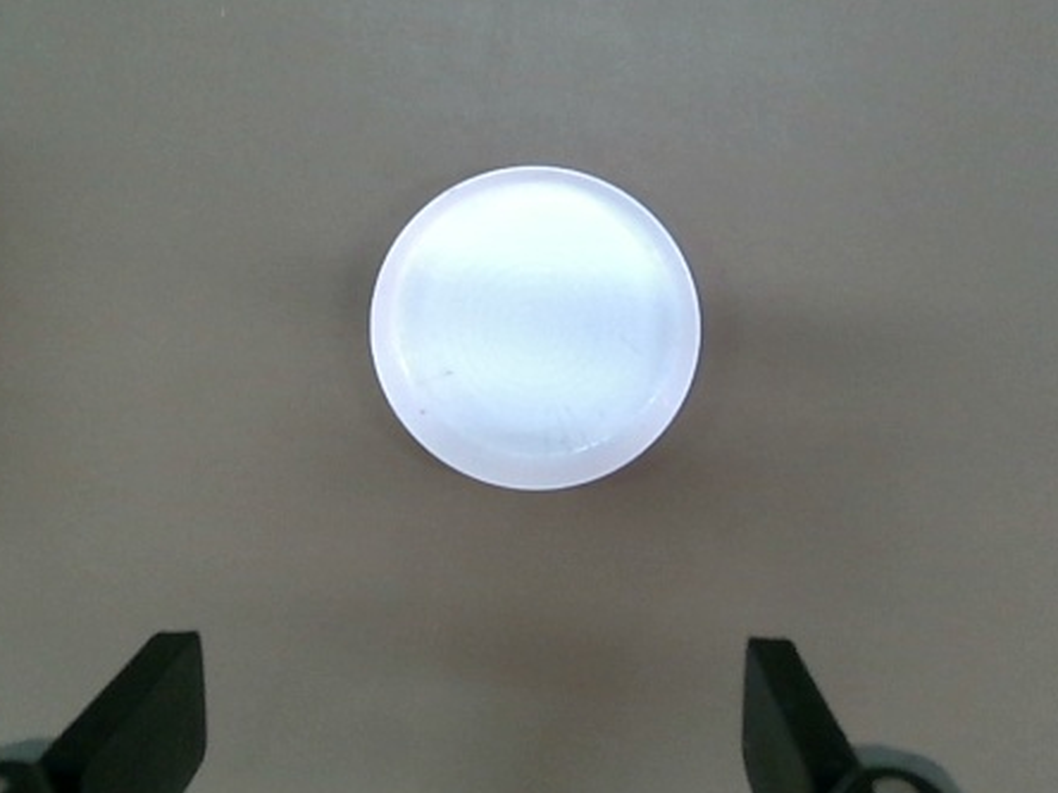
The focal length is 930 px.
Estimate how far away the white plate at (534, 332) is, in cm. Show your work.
Actual size: about 18.5 cm
Opposite edges: (372, 328), (699, 328)
Apparent size = 699 - 372 = 327 px
Depth = focal length * actual size / apparent size = 930 * 18.5 / 327 = 52.6 cm
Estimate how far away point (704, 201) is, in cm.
52.1
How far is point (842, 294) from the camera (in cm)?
52.7
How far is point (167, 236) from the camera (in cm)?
53.8
